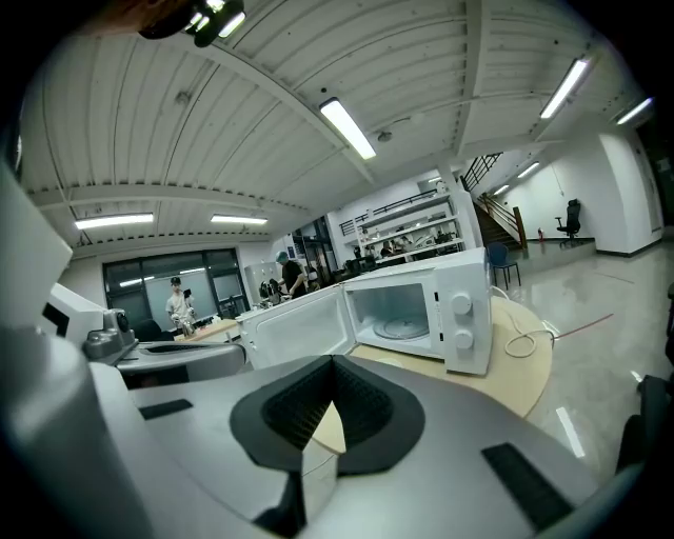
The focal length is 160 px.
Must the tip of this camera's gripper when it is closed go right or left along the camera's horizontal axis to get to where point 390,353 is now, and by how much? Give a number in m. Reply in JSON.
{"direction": "right", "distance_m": 0.191}

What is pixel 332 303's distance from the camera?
0.547 m

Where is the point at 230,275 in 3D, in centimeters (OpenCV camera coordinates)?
(-307.1, -2.6, 423.2)

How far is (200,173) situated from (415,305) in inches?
114.04

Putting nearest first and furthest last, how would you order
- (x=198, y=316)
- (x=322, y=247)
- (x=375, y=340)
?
(x=375, y=340), (x=198, y=316), (x=322, y=247)

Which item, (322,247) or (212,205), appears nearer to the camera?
(212,205)

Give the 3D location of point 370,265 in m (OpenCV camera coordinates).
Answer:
(0.361, -0.103, 1.583)

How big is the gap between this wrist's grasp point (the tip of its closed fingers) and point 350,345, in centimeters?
51.0

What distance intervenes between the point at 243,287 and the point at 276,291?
259.1 centimetres

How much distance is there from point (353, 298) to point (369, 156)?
233.8 cm

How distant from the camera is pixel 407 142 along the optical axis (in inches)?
85.85

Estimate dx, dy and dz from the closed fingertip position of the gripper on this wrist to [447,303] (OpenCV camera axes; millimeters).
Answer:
(239, 4, 181)

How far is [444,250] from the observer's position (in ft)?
9.417

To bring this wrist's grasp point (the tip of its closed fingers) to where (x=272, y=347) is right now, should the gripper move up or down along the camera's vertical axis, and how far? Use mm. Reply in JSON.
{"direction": "down", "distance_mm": 133}

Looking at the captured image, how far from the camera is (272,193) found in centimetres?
287.6

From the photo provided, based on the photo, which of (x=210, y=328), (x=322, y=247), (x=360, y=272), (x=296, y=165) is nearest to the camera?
(x=360, y=272)

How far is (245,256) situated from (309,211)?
2292 mm

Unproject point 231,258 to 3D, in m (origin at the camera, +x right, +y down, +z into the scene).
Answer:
(-3.118, -0.537, 4.336)

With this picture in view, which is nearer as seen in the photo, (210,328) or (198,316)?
(210,328)

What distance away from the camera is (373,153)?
1.923 m

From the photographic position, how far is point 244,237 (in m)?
4.382

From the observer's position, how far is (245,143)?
1506mm

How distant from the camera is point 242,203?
2594mm

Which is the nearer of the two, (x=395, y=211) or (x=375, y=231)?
(x=395, y=211)

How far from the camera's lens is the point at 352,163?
2.596 meters

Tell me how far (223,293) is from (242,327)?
4.688m

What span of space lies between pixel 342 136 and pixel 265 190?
5.658 feet
